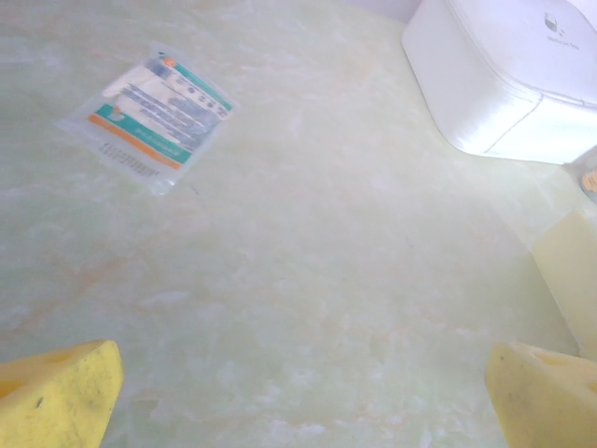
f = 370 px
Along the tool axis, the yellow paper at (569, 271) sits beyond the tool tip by 204 mm.
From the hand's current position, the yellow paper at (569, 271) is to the right.
